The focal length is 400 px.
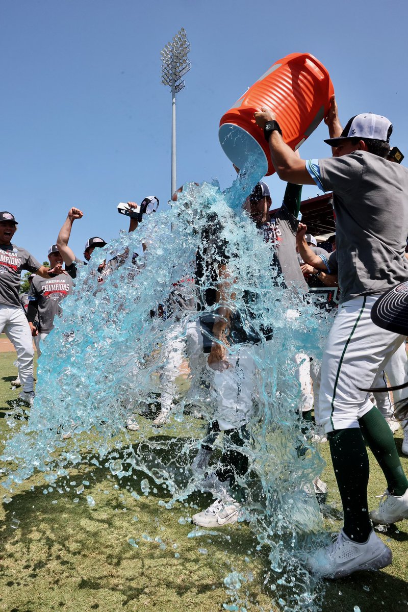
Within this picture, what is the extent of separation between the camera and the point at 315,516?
1.99 m

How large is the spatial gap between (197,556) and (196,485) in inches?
25.9

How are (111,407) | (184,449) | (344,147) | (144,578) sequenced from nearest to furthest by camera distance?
(144,578), (344,147), (111,407), (184,449)

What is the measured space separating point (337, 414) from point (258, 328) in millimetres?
691

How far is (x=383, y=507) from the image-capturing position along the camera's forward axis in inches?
80.3

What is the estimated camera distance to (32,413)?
2.46 metres

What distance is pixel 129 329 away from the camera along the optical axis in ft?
7.55

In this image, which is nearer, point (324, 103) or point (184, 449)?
point (324, 103)

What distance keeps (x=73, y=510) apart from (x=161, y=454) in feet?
3.23

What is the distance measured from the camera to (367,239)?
5.94 ft

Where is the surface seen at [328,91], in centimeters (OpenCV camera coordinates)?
(79, -136, 251)

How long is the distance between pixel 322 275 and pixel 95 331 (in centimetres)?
184

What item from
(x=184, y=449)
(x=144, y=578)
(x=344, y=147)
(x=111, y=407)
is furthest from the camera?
(x=184, y=449)

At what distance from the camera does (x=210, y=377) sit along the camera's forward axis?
8.02 ft

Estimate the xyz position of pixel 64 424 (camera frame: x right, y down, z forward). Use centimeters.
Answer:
(-82, 70, 232)

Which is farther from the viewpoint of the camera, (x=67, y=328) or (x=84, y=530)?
(x=67, y=328)

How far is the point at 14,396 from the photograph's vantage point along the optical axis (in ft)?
18.9

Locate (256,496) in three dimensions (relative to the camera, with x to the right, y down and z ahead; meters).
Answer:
(0.30, 1.07, 2.22)

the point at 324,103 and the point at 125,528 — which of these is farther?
the point at 324,103

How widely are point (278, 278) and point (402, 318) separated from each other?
4.60 ft

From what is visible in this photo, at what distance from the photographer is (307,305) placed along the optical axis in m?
2.54

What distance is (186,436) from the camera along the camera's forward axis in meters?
3.34

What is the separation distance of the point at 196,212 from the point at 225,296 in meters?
0.55
